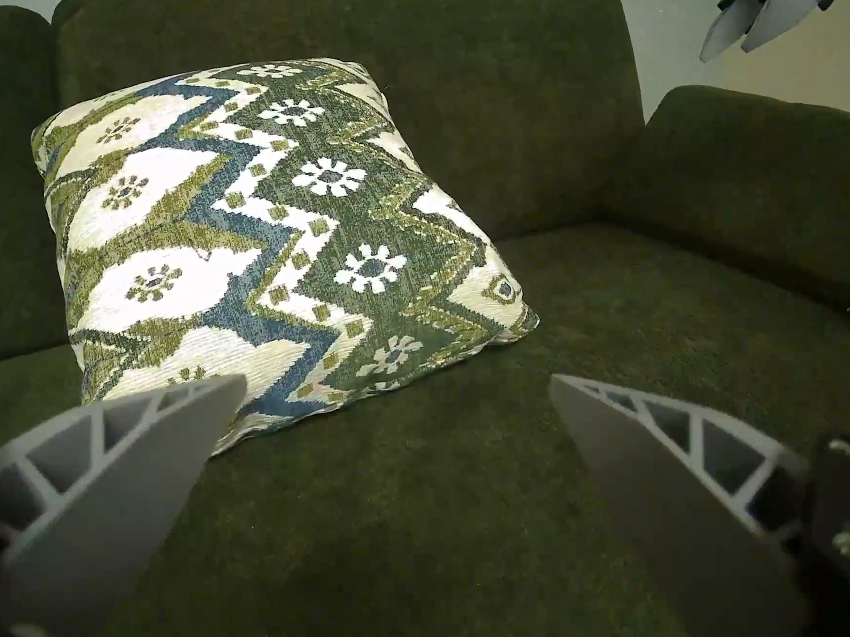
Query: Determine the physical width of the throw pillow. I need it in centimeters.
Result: Side to side, the width of the throw pillow is about 32.6 cm.
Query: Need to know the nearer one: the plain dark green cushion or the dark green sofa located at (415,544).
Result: Of the plain dark green cushion and the dark green sofa, the camera is closer to the dark green sofa.
